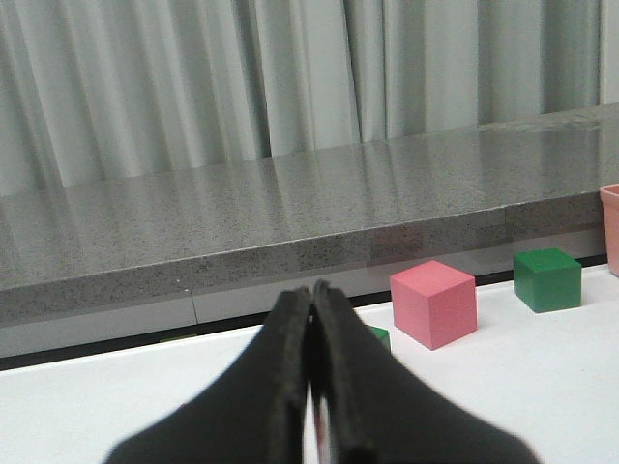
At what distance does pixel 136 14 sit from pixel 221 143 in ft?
1.102

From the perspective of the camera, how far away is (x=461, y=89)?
1155 millimetres

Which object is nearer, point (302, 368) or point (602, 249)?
point (302, 368)

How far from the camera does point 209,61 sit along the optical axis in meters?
1.113

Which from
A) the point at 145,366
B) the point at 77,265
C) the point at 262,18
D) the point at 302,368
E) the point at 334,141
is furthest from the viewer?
the point at 334,141

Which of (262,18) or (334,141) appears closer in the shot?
(262,18)

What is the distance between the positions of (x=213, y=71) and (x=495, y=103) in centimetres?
71.1

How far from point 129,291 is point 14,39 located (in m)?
0.829

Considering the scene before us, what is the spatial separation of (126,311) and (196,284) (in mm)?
90

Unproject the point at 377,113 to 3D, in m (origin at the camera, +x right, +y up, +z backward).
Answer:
(0.163, 0.235, -1.151)

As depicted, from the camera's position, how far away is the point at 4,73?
3.516 feet

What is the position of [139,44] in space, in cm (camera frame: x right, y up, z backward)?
(-39.1, 38.0, -109.5)

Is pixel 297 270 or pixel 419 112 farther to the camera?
pixel 419 112

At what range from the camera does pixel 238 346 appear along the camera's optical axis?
0.521 meters

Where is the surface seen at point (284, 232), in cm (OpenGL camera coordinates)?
(-3.1, -2.6, -56.9)

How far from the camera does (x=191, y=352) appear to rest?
1.719 feet

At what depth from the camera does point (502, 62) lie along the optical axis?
1.183 m

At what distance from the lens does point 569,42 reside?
1.169 metres

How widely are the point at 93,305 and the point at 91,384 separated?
0.087 meters

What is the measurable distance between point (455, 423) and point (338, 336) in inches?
1.27

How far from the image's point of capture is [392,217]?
57.3 cm

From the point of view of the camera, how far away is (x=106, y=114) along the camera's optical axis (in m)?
1.110

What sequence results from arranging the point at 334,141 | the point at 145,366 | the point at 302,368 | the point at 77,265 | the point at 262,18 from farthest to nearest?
the point at 334,141
the point at 262,18
the point at 77,265
the point at 145,366
the point at 302,368
